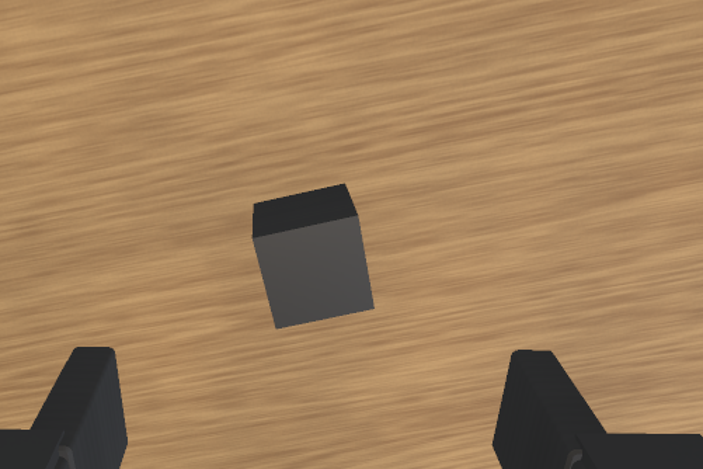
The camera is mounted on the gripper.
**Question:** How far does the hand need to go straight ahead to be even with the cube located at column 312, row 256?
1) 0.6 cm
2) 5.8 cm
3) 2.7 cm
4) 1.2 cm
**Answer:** 2

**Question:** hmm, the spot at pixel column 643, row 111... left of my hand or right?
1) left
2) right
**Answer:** 2

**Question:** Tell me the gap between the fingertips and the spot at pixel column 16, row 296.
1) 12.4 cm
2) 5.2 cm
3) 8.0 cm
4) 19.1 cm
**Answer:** 1

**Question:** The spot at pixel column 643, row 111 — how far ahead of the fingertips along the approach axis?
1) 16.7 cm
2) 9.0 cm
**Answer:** 2

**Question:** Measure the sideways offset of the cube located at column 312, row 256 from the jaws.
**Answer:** 0.2 cm to the right.

